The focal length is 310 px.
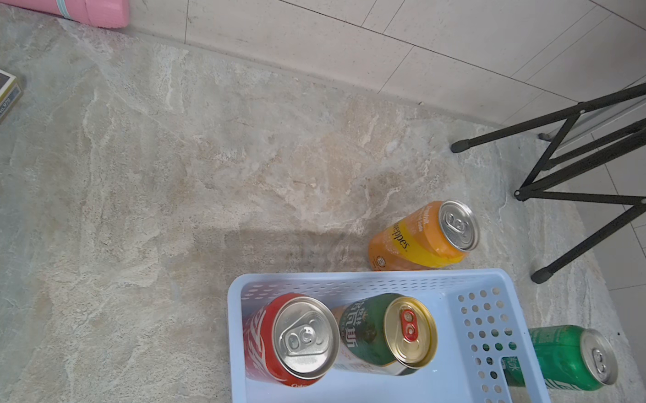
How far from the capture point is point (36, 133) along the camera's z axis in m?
0.272

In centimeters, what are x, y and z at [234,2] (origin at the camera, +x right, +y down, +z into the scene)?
(-11.5, -23.1, 40.4)

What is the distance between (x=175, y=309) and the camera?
0.269 meters

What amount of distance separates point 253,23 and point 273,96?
0.297 feet

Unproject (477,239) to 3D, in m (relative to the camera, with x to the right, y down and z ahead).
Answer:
(0.154, 0.039, 0.340)

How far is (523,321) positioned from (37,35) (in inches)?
24.11

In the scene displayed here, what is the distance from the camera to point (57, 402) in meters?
0.199

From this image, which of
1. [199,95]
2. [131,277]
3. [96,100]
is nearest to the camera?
[131,277]

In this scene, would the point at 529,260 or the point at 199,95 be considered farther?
the point at 529,260

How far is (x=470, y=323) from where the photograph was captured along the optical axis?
413 mm

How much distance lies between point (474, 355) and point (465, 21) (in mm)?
427

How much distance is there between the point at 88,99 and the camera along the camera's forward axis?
0.311 meters

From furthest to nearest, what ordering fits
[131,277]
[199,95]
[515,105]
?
[515,105] → [199,95] → [131,277]

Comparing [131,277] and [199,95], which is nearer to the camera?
[131,277]

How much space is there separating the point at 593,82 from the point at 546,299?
0.387 metres

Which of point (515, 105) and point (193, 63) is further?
point (515, 105)

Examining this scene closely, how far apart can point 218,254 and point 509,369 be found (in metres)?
0.353

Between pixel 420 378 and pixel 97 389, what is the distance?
344 millimetres

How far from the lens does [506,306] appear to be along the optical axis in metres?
0.378

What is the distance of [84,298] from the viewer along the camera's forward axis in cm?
23.6

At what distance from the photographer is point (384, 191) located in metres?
0.465

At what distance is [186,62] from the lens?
1.282 ft

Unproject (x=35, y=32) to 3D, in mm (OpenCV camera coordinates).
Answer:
(-314, -174, 313)
